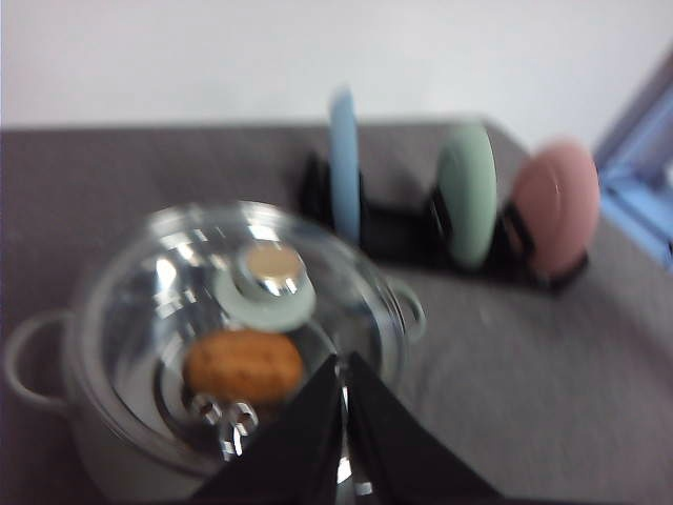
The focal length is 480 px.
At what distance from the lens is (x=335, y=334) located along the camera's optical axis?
0.473 metres

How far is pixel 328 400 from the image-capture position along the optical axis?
3.94 inches

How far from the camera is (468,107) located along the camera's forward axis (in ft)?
3.612

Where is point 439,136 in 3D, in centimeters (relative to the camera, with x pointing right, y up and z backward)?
(19.1, 24.9, -102.9)

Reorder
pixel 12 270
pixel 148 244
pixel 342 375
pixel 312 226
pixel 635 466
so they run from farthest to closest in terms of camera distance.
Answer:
pixel 635 466
pixel 12 270
pixel 312 226
pixel 148 244
pixel 342 375

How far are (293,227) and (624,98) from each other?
138.2 centimetres

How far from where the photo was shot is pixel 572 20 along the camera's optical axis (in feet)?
3.446

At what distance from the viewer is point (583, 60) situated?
3.894 ft

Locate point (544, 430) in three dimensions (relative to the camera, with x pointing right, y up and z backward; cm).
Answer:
(21.8, -20.2, -54.1)

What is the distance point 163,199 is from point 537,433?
1.749 ft

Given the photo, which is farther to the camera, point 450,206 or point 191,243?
point 450,206

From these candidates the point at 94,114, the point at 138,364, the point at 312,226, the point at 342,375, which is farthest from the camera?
the point at 94,114

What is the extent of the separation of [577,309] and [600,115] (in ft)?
3.149

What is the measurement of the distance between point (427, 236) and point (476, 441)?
12.31 inches

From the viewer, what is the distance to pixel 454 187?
1.994 ft

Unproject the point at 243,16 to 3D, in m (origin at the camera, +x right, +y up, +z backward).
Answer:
(-0.150, 0.332, -0.677)

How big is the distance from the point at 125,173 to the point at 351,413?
625 mm

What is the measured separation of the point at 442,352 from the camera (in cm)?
57.8

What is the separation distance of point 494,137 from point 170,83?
0.733 m

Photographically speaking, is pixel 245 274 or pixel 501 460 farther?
pixel 501 460

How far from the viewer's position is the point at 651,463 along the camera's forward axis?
55.5 centimetres

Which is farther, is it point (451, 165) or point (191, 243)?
point (451, 165)

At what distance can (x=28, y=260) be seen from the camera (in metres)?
0.496
